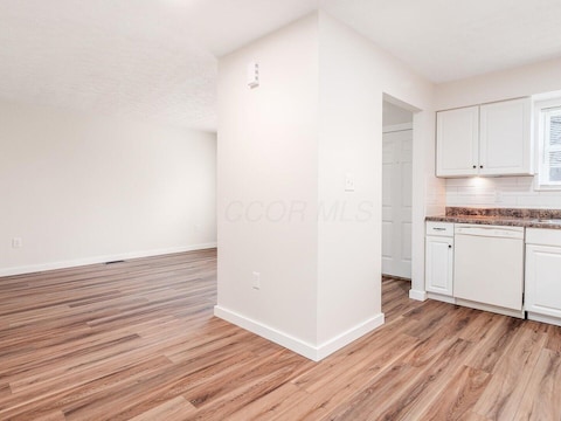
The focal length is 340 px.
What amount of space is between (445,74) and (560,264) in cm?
208

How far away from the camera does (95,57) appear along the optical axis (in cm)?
329

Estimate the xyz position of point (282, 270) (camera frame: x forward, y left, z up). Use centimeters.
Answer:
(253, -2, -45)

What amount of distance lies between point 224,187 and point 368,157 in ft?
4.22

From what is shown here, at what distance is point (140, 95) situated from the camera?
176 inches

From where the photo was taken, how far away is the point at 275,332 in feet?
8.43

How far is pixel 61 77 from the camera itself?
3.88 metres

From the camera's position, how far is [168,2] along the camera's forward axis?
228cm

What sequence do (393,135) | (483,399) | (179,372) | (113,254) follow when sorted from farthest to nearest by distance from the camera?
(113,254) → (393,135) → (179,372) → (483,399)

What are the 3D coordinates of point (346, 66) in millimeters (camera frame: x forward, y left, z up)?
(2469, -492, 1067)

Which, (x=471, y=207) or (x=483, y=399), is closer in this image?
(x=483, y=399)

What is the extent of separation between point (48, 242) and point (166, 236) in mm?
1847

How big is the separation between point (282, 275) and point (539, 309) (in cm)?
228

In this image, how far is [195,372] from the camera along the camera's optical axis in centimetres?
218

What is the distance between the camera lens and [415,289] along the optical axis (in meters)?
3.60

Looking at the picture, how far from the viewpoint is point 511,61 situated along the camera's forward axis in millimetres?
3036

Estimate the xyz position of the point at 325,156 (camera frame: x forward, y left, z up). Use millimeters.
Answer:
(2322, -316, 377)

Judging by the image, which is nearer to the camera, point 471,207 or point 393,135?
point 471,207

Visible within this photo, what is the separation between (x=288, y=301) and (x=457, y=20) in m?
2.38

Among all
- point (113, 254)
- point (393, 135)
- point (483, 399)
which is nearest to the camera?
point (483, 399)

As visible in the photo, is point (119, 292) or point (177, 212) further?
point (177, 212)

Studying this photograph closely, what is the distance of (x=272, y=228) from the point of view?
2602 millimetres

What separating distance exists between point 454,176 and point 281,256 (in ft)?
7.48
